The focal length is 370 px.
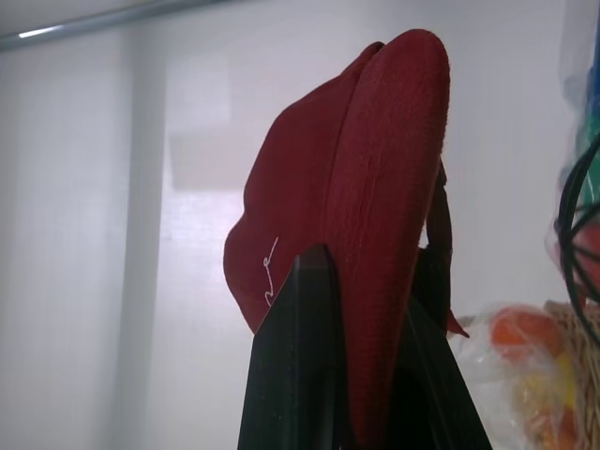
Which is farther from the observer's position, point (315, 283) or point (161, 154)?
point (161, 154)

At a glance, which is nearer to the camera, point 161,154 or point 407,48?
point 407,48

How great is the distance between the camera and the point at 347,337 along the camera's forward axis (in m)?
0.065

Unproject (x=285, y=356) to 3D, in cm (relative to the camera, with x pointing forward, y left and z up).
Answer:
(6.3, 0.2, -2.2)

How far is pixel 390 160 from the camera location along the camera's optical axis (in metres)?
0.067

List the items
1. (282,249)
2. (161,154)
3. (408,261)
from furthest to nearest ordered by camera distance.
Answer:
(161,154) → (282,249) → (408,261)

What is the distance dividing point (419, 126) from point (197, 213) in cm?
65.3

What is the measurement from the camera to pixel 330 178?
117 millimetres

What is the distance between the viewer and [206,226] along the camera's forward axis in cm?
67.4

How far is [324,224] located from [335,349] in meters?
0.053

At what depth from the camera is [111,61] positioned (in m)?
0.793

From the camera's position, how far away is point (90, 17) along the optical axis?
0.831 metres

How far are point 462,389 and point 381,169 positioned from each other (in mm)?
41

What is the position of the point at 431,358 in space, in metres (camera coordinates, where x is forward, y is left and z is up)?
(0.064, -0.023, -0.023)

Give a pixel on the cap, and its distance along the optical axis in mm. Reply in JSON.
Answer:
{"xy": [366, 216], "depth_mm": 69}

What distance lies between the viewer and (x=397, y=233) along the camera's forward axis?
6.1cm

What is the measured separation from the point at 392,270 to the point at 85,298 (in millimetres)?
881

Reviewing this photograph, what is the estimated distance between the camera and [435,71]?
6.6cm
